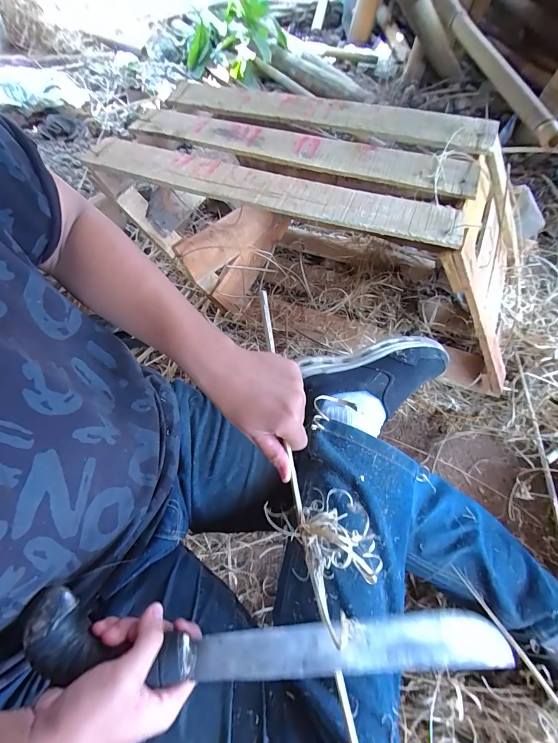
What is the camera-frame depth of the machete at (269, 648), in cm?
26.4
